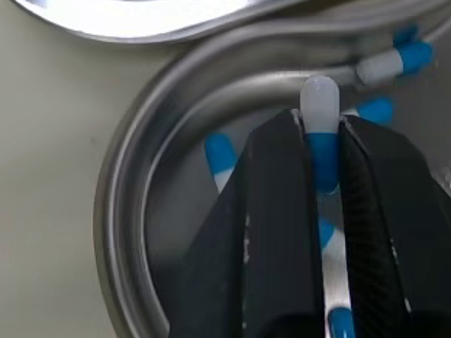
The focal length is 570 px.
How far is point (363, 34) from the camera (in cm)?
15.6
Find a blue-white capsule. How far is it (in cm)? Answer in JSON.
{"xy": [406, 60], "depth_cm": 16.3}
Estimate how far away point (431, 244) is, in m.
0.066
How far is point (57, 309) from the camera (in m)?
0.144
